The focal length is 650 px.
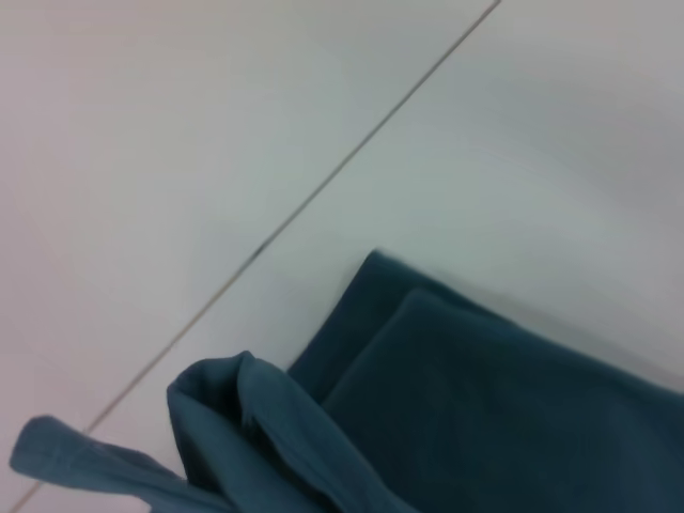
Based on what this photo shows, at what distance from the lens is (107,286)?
44.9 cm

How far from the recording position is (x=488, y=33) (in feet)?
1.600

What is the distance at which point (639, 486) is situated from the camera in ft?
1.053

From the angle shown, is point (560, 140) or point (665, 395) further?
point (560, 140)

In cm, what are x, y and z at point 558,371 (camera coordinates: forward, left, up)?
(35.2, -12.0, -5.9)

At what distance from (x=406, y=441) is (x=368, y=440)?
21 mm

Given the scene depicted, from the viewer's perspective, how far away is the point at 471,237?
41.0 cm

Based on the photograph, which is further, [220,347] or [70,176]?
[70,176]

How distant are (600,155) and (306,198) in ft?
0.636

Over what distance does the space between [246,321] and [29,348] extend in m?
0.150

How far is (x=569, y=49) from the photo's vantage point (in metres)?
0.466

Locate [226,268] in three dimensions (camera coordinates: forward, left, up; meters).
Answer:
(0.437, 0.073, -0.005)

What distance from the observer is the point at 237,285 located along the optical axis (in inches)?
16.90

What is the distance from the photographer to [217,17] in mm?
555

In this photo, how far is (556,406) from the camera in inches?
13.56

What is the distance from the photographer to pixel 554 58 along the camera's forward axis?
0.465 metres

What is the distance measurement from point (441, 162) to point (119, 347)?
9.69 inches

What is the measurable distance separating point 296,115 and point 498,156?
15.2 centimetres

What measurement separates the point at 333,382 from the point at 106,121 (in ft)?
0.965

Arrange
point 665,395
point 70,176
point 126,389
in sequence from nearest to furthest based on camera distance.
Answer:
point 665,395
point 126,389
point 70,176

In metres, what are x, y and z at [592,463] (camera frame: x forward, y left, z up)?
(0.329, -0.129, -0.102)

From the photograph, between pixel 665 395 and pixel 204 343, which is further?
pixel 204 343

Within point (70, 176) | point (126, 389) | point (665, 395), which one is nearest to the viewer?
point (665, 395)
